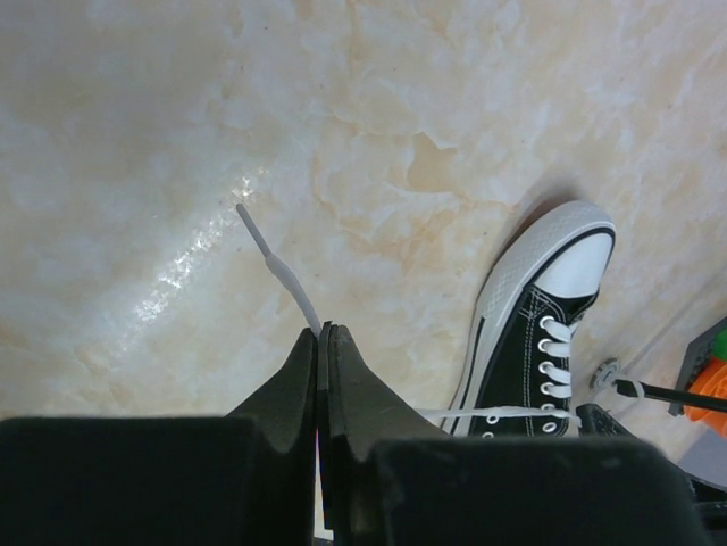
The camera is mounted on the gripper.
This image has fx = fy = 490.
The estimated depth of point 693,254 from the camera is 19 in.
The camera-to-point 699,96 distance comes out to 14 in.
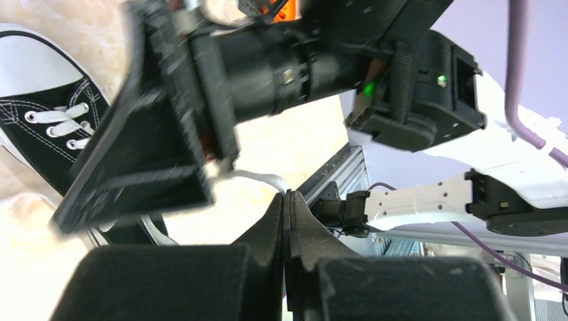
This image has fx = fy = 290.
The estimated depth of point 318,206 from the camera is 25 in.
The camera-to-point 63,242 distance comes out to 11 in.
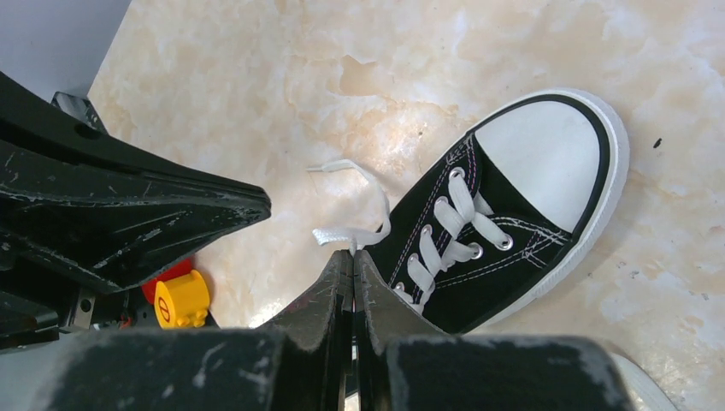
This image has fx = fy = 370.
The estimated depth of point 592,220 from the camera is 7 in.
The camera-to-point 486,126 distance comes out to 8 in.
